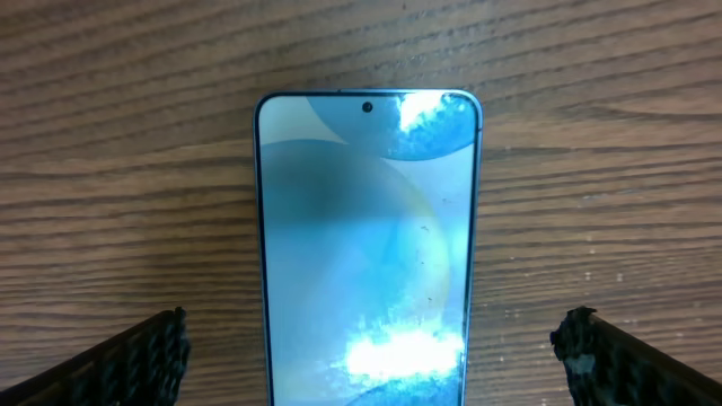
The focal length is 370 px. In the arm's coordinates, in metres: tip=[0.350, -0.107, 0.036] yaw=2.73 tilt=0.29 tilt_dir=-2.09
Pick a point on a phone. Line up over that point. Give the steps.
Phone: at (369, 152)
Where the gripper would land: (356, 280)
Gap right in the picture ≈ 0.005 m
Gap up in the picture ≈ 0.045 m
Picture right, in the arm's axes = (cos(yaw), sin(yaw)) = (cos(2.73), sin(2.73)) = (-0.916, 0.400)
Picture up, in the arm's axes = (-sin(yaw), cos(yaw)) = (-0.400, -0.916)
Move = gap right * picture right + gap up * picture up = 0.005 * (-0.916, 0.400) + 0.045 * (-0.400, -0.916) = (-0.023, -0.039) m
Target = tip + move = (0.350, -0.107) + (-0.023, -0.039) = (0.327, -0.146) m
Length of the move = sqrt((-0.023)^2 + (-0.039)^2) = 0.045 m
Lined up before moving (within 0.02 m)? 0.045 >= 0.02, so no
